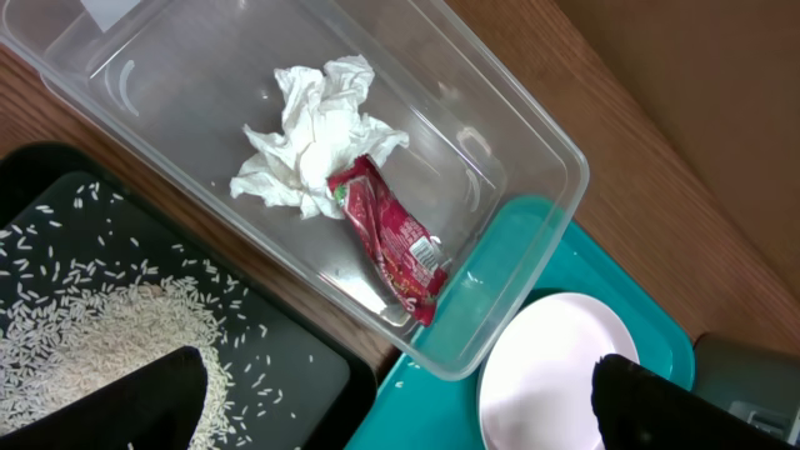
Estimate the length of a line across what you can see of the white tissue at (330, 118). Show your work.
True span: about 12.4 cm
Edge pixels: (301, 215), (350, 57)
Span in the image = sqrt((350 - 301)^2 + (215 - 57)^2) = 165 px
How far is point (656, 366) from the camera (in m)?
0.44
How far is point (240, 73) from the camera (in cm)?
30.7
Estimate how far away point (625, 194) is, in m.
0.45
